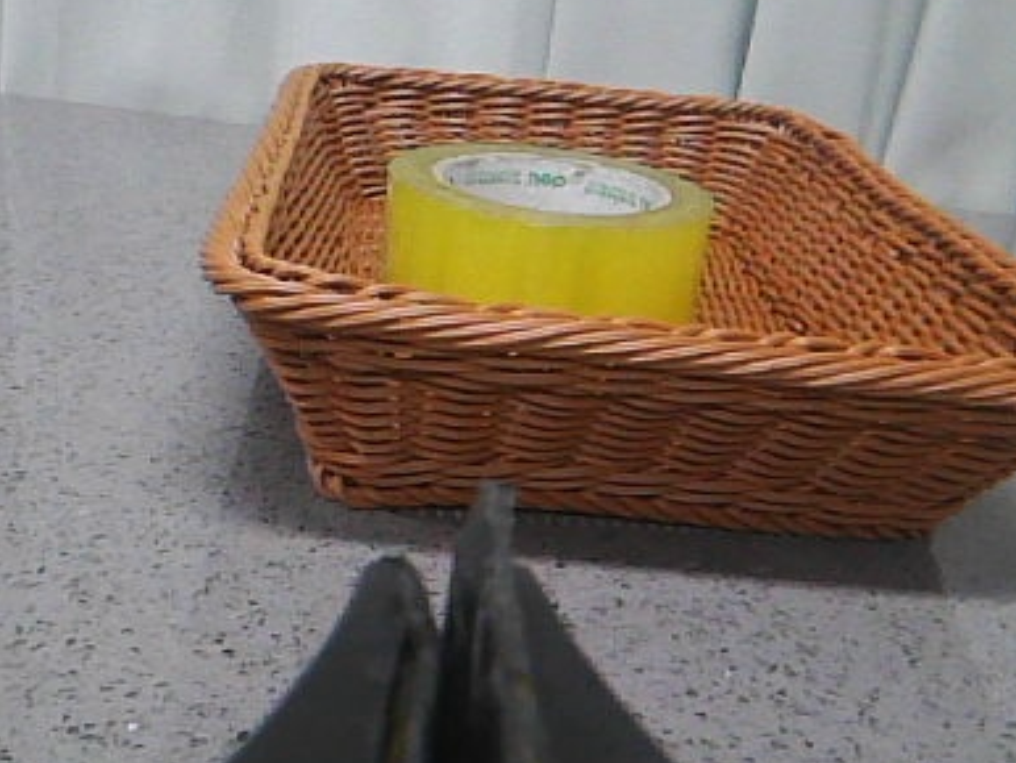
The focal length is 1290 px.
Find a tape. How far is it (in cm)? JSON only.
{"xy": [530, 224], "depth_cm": 39.0}
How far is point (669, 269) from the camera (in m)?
0.41
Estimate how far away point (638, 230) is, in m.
0.40
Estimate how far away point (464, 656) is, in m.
0.11
